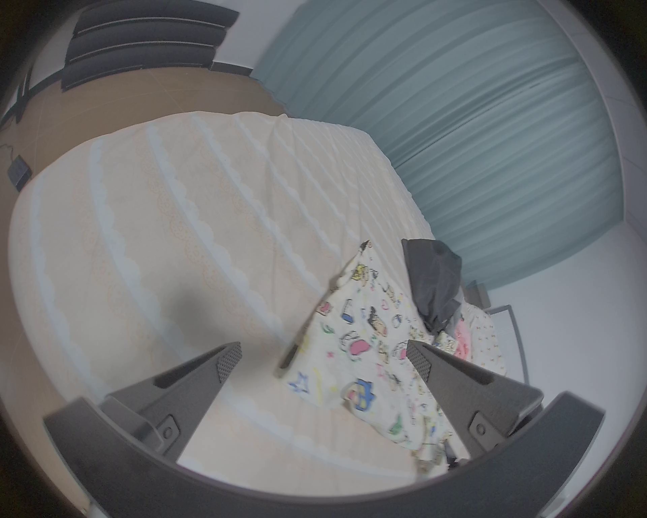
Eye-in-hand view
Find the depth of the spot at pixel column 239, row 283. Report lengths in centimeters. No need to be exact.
Approximately 16 centimeters

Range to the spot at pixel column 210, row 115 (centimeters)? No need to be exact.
Approximately 20 centimeters

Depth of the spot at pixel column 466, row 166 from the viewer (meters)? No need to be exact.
Approximately 1.02 meters

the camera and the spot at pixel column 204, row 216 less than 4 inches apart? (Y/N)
N

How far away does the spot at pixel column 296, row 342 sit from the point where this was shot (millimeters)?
Approximately 177 millimeters

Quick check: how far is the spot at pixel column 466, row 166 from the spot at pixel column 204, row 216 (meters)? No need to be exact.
Approximately 1.67 meters

